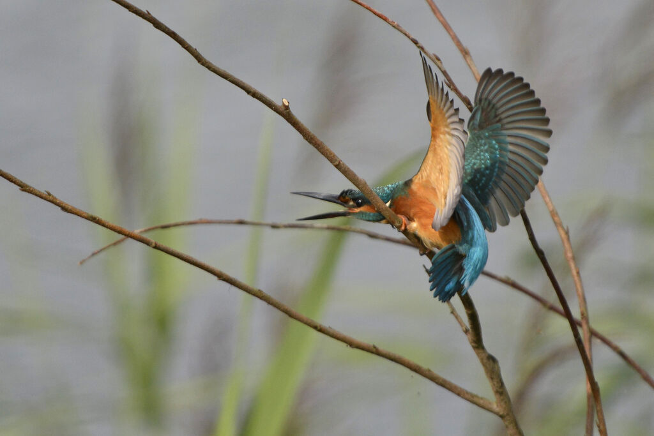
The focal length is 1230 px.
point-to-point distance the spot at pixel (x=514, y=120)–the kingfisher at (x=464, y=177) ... 0.059 m
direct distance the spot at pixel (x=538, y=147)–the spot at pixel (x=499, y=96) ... 0.048 m
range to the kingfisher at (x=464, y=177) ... 0.904 m
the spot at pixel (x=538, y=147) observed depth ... 0.870 m
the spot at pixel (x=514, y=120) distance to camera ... 0.874 m
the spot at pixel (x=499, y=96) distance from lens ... 0.855 m
